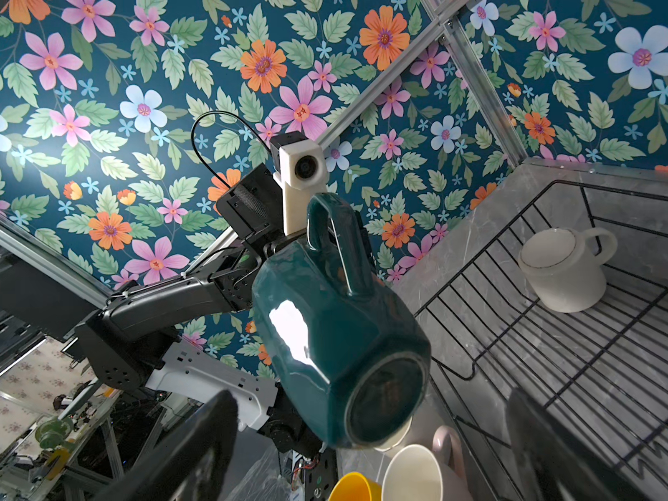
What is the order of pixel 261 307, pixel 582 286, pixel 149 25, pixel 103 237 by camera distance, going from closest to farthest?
pixel 261 307
pixel 582 286
pixel 149 25
pixel 103 237

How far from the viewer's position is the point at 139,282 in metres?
0.807

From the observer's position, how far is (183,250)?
2.568 feet

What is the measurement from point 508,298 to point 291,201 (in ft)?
1.405

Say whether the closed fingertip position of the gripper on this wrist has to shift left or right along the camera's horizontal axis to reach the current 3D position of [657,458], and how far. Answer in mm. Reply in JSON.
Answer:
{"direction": "right", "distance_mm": 297}

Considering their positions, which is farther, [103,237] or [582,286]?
[103,237]

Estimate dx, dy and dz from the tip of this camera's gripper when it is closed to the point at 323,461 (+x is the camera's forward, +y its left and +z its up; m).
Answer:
(0.446, 0.026, -0.321)

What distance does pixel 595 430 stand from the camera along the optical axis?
0.285 metres

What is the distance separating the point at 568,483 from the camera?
60 mm

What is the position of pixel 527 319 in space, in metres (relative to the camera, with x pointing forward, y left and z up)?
(0.416, -0.307, -0.102)

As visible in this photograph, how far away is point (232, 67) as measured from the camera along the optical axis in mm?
646

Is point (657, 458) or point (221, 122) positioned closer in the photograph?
point (657, 458)

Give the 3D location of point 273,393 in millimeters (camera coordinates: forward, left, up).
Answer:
(551, 109, -251)

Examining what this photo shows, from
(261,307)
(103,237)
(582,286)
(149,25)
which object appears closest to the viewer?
(261,307)

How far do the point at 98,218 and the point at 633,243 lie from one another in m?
1.075

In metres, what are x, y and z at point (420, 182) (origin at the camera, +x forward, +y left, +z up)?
(0.743, -0.241, 0.174)

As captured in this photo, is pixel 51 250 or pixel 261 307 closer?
pixel 261 307

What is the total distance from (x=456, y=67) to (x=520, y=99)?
0.564 ft

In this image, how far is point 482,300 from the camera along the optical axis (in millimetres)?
511

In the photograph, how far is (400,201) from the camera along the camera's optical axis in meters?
0.757

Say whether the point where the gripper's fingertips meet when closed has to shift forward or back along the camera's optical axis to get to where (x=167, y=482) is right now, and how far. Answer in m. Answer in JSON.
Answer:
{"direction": "back", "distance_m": 0.023}

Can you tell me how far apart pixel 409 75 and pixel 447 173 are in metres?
0.250

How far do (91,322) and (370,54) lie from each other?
0.703m

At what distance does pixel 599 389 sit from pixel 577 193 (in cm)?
36.7

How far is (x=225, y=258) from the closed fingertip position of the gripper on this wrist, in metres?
0.346

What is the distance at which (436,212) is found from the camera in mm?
773

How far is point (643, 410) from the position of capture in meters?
0.265
